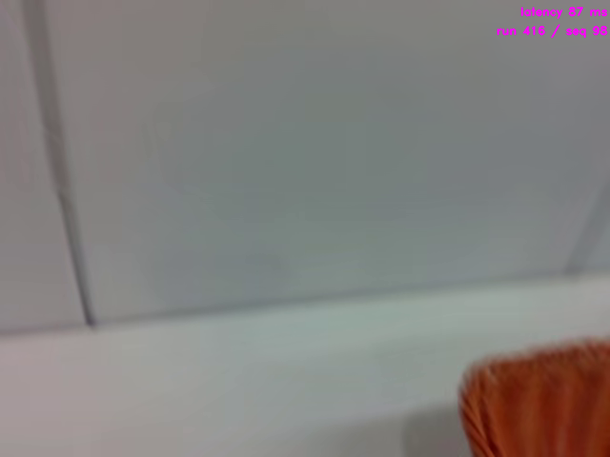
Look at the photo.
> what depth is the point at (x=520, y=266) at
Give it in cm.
57.5
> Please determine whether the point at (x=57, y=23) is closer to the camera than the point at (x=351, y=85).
Yes.
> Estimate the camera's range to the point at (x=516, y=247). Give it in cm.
55.8
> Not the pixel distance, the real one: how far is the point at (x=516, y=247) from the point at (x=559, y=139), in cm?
11.7
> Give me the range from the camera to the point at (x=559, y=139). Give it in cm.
48.6
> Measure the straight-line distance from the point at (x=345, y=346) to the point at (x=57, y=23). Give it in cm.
33.4
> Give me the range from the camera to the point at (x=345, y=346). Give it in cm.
51.2
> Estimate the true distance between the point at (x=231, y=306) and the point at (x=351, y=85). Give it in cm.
22.6
